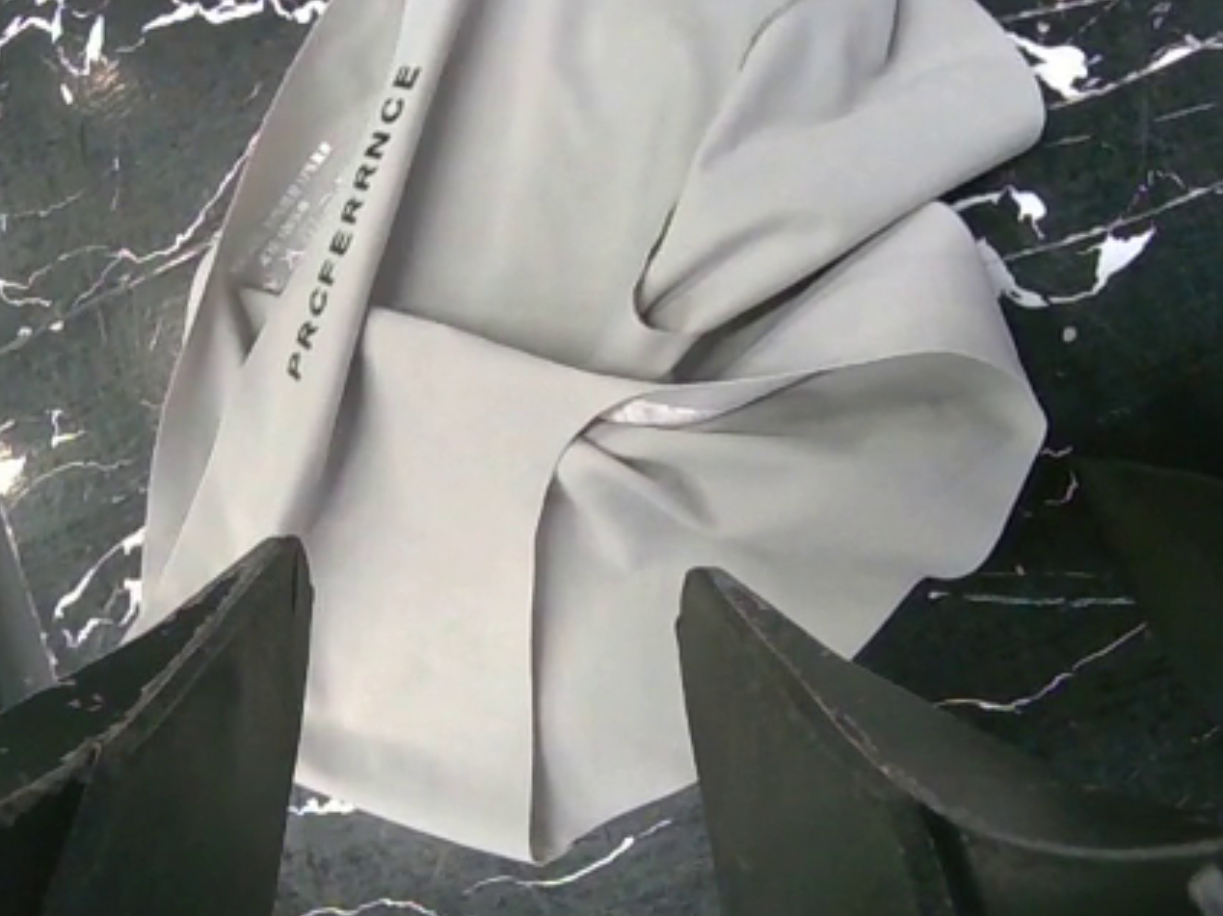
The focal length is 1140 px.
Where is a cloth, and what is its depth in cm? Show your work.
Pixel: (660, 21)
Edges: (246, 161), (1024, 473)
Span in the image = √((1024 - 246)² + (473 - 161)²) = 838 px
Physical span ≈ 19.8 cm
Depth = focal length · physical span / span in the image = 1140 · 19.8 / 838 = 26.9 cm
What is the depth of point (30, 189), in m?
0.318
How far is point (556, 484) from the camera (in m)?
0.263
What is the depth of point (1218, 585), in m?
0.194
